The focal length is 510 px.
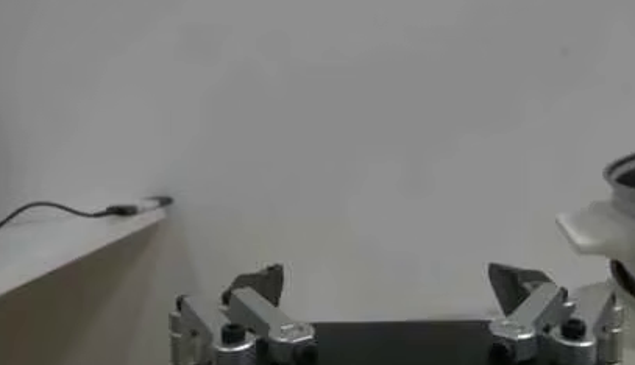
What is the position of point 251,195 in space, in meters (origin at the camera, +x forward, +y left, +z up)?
(0.706, 0.087, -0.017)

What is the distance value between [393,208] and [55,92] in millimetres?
496

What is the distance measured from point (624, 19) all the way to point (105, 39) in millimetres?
677

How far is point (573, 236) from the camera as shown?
31.9 centimetres

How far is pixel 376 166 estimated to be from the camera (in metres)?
0.670

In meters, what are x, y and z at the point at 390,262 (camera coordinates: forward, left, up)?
(0.686, -0.099, -0.107)

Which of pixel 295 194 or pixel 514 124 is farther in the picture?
pixel 295 194

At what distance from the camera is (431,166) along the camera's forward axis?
2.155 ft

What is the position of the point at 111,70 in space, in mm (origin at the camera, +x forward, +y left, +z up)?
(718, 281, 153)

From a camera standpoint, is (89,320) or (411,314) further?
(89,320)

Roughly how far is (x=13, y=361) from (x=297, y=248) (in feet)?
1.543

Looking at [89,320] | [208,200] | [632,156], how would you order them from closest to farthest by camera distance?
[632,156] → [208,200] → [89,320]

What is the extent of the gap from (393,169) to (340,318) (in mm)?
218

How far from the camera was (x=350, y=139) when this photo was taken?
0.671m

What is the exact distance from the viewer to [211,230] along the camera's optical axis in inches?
28.53

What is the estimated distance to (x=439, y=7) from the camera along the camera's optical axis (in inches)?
24.60

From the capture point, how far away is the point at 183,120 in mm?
709

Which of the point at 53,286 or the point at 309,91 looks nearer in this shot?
the point at 309,91

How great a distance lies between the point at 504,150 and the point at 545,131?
5.5 cm

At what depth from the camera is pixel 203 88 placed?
27.46 inches

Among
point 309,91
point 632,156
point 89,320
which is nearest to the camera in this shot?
point 632,156

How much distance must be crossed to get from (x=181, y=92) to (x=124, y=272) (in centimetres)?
26.9

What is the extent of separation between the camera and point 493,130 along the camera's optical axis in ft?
2.083
